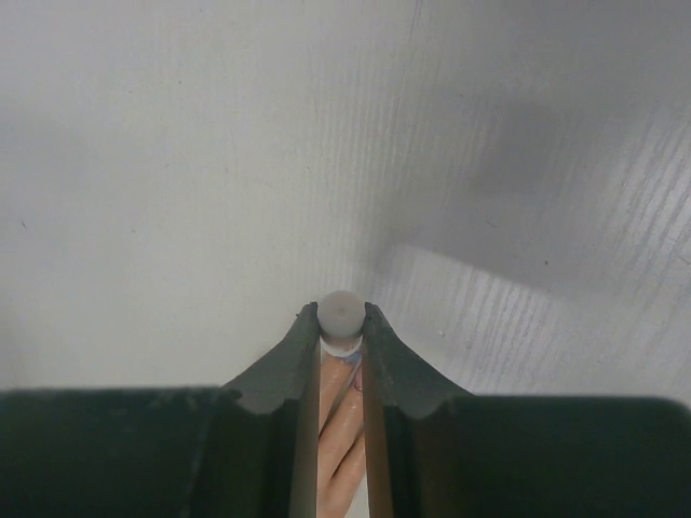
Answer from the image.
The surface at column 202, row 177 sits 0.218 m from the camera.
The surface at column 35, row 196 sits 0.305 m from the camera.
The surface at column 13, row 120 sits 0.284 m from the camera.
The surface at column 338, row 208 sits 0.186 m from the camera.
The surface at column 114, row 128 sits 0.238 m from the camera.
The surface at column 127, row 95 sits 0.224 m from the camera.
